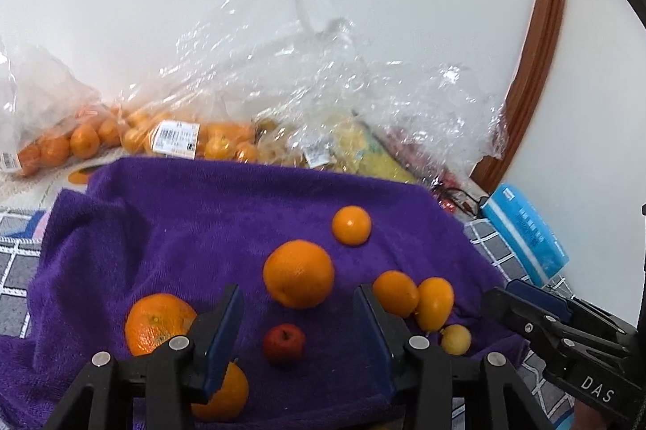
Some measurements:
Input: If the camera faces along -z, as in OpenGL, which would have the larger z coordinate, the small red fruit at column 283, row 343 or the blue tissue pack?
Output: the small red fruit
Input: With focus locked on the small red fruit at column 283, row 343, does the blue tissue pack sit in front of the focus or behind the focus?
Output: behind the focus
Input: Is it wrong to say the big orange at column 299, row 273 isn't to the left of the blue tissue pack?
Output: yes
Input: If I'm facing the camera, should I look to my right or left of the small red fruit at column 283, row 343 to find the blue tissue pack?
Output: left
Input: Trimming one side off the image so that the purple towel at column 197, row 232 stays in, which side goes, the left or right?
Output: right
